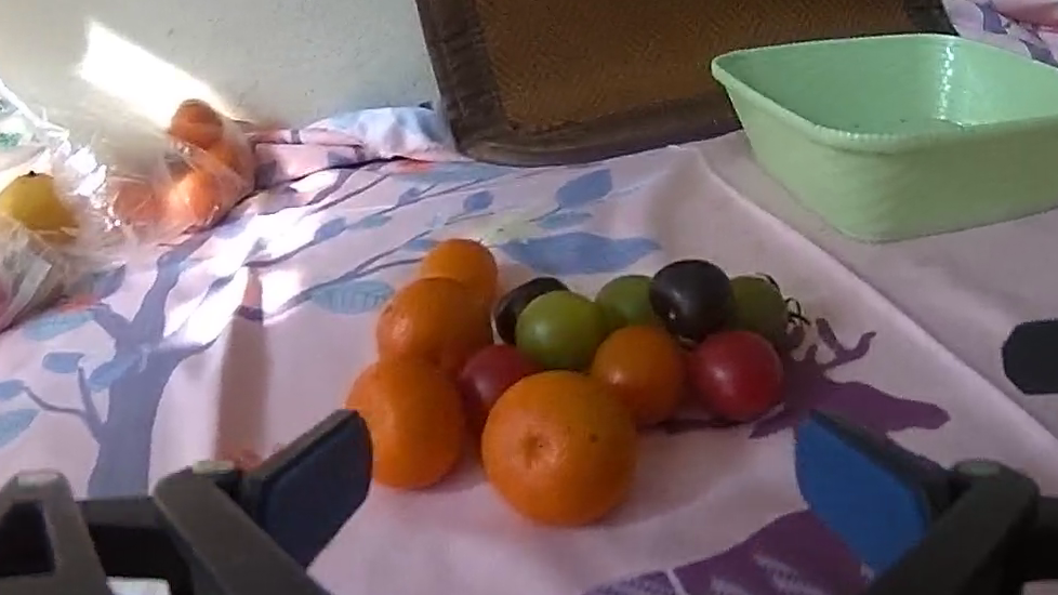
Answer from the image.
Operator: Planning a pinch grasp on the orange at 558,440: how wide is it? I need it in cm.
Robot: about 4.2 cm
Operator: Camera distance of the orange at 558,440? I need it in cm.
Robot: about 20.0 cm
